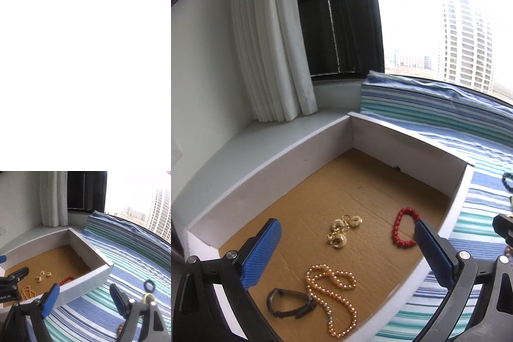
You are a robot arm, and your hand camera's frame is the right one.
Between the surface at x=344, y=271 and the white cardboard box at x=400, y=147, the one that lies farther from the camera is the white cardboard box at x=400, y=147.
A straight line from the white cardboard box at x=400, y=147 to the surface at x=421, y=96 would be 301 millimeters long.
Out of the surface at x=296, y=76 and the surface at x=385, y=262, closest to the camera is the surface at x=385, y=262.
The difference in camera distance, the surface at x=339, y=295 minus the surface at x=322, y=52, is -445 millimeters.
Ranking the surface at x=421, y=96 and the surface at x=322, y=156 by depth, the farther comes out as the surface at x=421, y=96.
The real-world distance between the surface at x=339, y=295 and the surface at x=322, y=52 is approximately 873 millimeters.
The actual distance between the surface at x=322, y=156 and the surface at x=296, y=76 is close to 404 millimeters.
